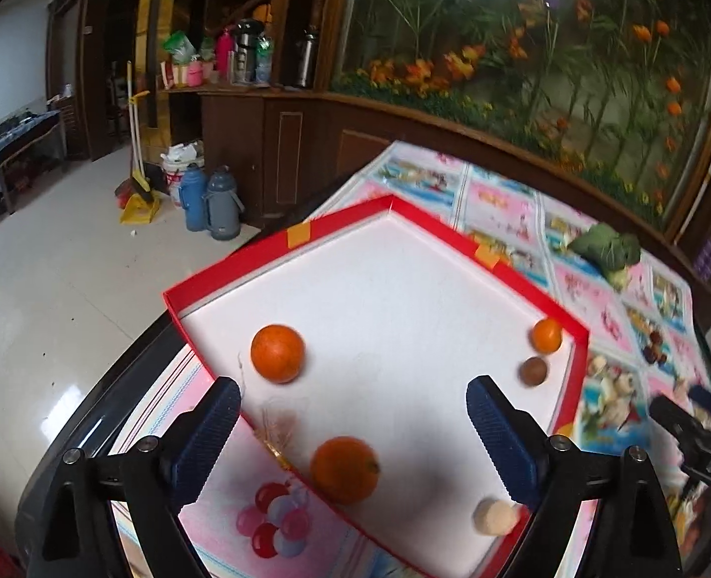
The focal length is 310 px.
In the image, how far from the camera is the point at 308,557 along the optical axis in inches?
4.72

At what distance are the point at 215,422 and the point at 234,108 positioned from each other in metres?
1.621

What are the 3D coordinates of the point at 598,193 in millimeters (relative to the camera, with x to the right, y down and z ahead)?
(1086, -432, 1033)

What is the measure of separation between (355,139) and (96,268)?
64.01 inches

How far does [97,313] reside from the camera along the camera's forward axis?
45.80 inches

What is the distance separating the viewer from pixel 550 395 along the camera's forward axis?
0.744 feet

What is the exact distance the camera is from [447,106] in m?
1.171

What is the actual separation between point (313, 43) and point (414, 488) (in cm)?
170.2

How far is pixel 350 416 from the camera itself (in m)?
0.192

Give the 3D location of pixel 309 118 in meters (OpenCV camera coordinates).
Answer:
(-0.220, -0.834, 1.354)

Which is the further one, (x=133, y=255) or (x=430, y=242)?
(x=133, y=255)

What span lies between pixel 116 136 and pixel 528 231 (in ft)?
14.276

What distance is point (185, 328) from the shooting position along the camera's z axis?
21.3cm

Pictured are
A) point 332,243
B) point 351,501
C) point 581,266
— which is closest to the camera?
point 351,501

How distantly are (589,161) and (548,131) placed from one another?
9.54 inches

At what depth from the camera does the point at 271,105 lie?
1.242 m

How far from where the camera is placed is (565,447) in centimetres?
6.3

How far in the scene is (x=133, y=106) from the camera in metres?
1.273

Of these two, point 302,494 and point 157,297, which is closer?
point 302,494

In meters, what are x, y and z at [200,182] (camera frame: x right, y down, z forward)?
(-0.829, -0.578, 1.466)

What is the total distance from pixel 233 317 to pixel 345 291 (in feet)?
0.321

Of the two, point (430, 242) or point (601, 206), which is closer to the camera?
point (430, 242)

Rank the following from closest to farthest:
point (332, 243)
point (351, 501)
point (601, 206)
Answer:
point (351, 501), point (332, 243), point (601, 206)
